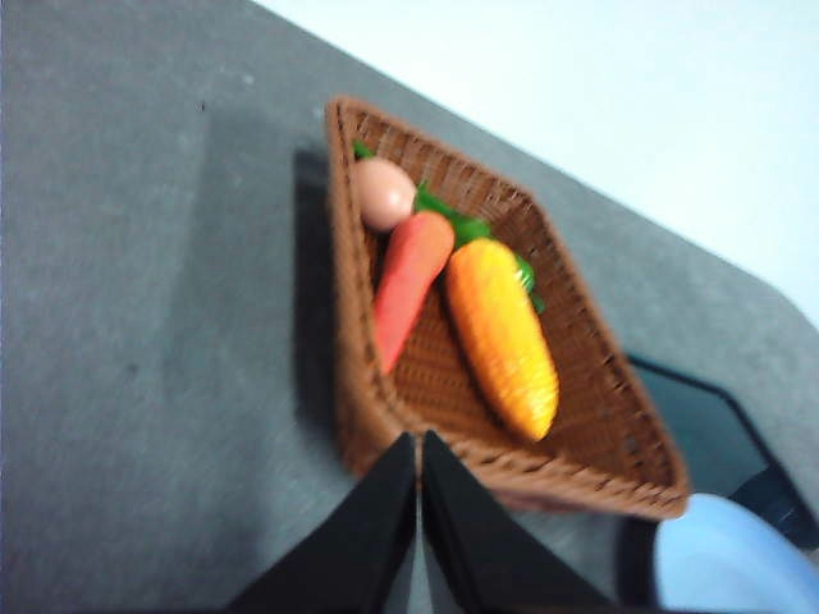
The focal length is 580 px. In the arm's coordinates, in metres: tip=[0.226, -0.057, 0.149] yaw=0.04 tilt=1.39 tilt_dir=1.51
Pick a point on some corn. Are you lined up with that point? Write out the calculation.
Corn: pixel (493, 314)
Going straight down, the gripper lands: below the image
Gap right in the image ≈ 0.083 m
Gap up in the image ≈ 0.195 m
Image right, in the arm's axes = (cos(yaw), sin(yaw)) = (cos(0.04), sin(0.04)) = (0.999, 0.040)
Image up, in the arm's axes = (-sin(yaw), cos(yaw)) = (-0.040, 0.999)
Move = gap right × image right + gap up × image up = 0.083 × (0.999, 0.040) + 0.195 × (-0.040, 0.999) = (0.075, 0.198) m
Goal = tip + move = (0.226, -0.057) + (0.075, 0.198) = (0.301, 0.141) m
Length of the move = √(0.075² + 0.198²) = 0.212 m
Lined up (within 0.02 m)? 0.212 ≥ 0.02, so no
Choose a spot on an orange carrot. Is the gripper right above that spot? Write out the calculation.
Orange carrot: pixel (422, 242)
Going straight down, the gripper lands: below the image
Gap right in the image ≈ 0.033 m
Gap up in the image ≈ 0.232 m
Image right, in the arm's axes = (cos(yaw), sin(yaw)) = (cos(0.04), sin(0.04)) = (0.999, 0.040)
Image up, in the arm's axes = (-sin(yaw), cos(yaw)) = (-0.040, 0.999)
Move = gap right × image right + gap up × image up = 0.033 × (0.999, 0.040) + 0.232 × (-0.040, 0.999) = (0.024, 0.233) m
Goal = tip + move = (0.226, -0.057) + (0.024, 0.233) = (0.250, 0.176) m
Length of the move = √(0.024² + 0.233²) = 0.234 m
Lined up (within 0.02 m)? 0.234 ≥ 0.02, so no
